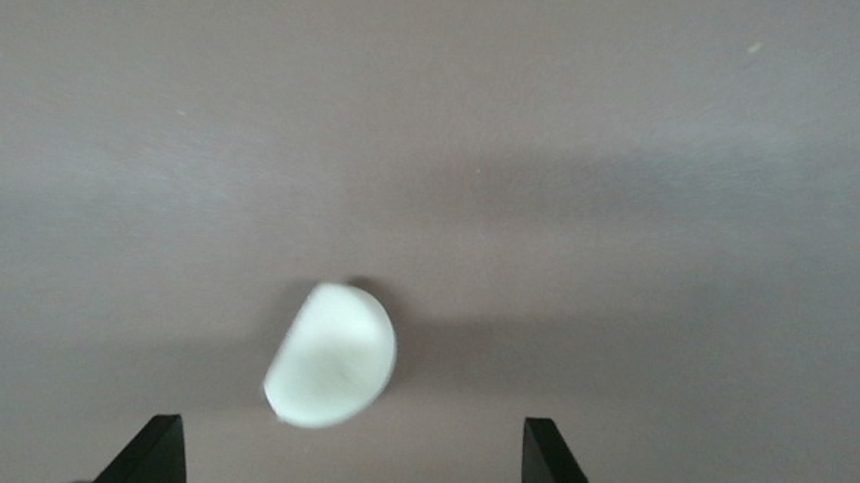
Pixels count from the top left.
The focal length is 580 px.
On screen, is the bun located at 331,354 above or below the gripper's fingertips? Above.
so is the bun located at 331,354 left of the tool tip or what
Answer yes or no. Yes.
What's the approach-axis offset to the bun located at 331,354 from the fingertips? ~9.1 centimetres.
